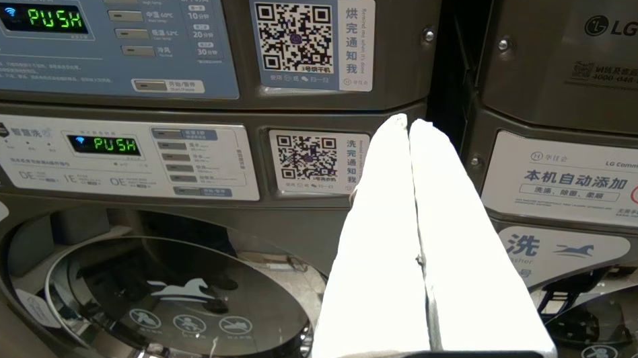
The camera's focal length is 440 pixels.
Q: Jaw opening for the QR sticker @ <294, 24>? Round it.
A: 6 cm
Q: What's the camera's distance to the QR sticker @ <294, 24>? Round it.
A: 36 cm
